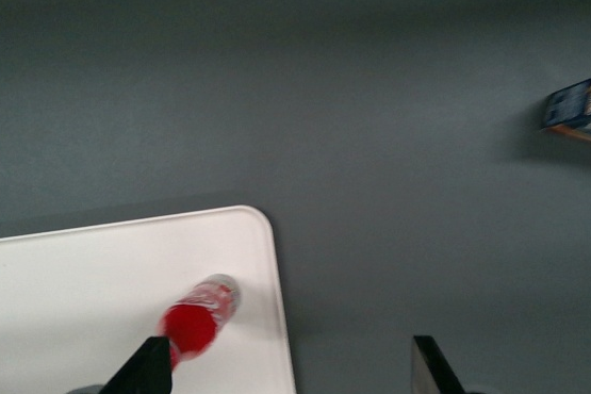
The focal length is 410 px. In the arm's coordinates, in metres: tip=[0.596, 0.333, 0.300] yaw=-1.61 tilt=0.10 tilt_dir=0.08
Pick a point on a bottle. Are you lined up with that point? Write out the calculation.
Bottle: pixel (193, 322)
Going straight down, the gripper lands at: (309, 242)
Gap right in the image ~ -0.096 m
Gap up in the image ~ -0.051 m
Image right, in the arm's axes = (cos(yaw), sin(yaw)) = (cos(-1.61), sin(-1.61)) = (-0.039, -0.999)
Image up, in the arm's axes = (-sin(yaw), cos(yaw)) = (0.999, -0.039)
Move = gap right * image right + gap up * image up = -0.096 * (-0.039, -0.999) + (-0.051) * (0.999, -0.039) = (-0.047, 0.098) m
Goal = tip + move = (0.596, 0.333) + (-0.047, 0.098) = (0.549, 0.431) m
Distance to move = sqrt((-0.047)**2 + 0.098**2) = 0.109 m
Lined up (within 0.02 m)? 0.109 >= 0.02, so no
